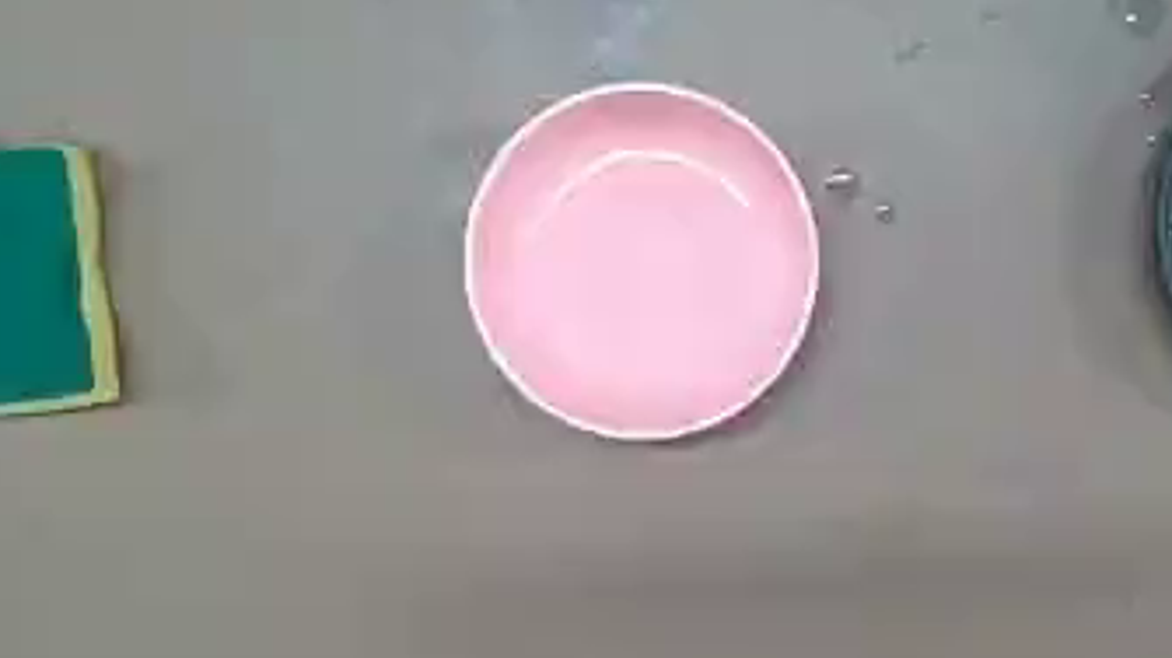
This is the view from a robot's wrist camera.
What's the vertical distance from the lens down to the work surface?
About 0.575 m.
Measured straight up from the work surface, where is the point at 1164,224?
About 0.028 m.
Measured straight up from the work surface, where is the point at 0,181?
About 0.029 m.
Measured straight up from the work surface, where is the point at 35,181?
About 0.029 m.
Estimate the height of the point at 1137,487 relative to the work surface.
About 0.000 m.
